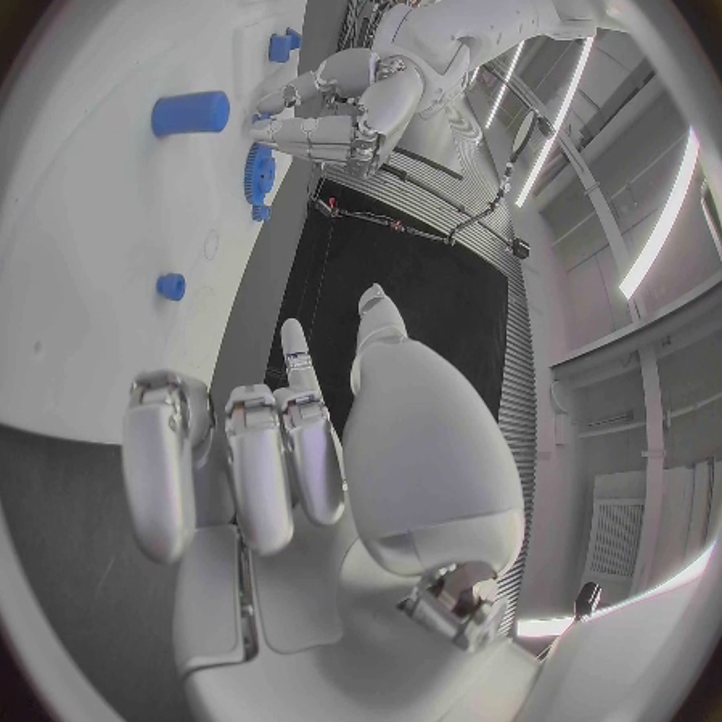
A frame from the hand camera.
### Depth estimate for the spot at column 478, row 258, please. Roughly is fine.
4 ft

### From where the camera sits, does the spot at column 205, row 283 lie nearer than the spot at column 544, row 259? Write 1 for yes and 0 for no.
1

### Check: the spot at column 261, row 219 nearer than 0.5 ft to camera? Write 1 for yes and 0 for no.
0

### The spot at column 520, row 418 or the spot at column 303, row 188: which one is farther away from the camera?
the spot at column 520, row 418

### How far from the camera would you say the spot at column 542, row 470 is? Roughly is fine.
5 ft

